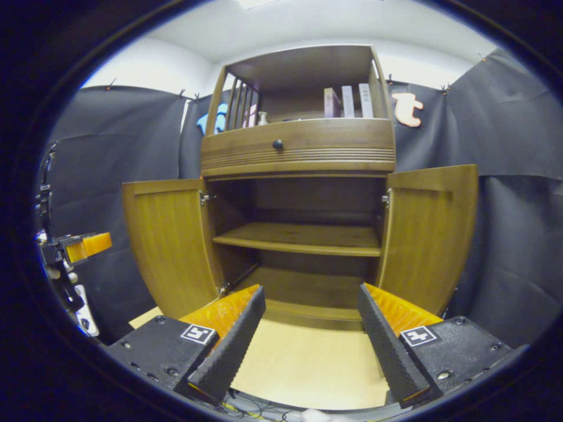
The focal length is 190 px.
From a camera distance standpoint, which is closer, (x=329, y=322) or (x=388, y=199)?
(x=388, y=199)

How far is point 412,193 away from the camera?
261mm

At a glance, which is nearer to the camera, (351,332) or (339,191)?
(351,332)

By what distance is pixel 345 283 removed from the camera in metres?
0.726

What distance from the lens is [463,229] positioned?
0.125 metres

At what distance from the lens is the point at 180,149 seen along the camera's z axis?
3.663 ft

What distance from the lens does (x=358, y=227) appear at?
69.6cm

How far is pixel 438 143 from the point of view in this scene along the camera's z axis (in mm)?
731

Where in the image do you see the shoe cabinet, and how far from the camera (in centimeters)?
(300,193), 84.0 centimeters

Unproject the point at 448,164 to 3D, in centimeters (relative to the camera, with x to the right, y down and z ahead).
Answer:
(94.4, -32.6, 72.4)

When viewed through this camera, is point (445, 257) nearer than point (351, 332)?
Yes

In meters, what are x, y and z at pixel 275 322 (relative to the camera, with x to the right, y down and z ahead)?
(-0.044, 0.485, 0.602)

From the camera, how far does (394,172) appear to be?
1.212 ft

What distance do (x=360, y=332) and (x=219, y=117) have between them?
55.82 inches

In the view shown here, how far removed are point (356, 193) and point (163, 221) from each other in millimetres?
744

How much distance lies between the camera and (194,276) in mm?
557

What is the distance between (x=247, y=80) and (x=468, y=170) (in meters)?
0.992

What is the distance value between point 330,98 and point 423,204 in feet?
2.051
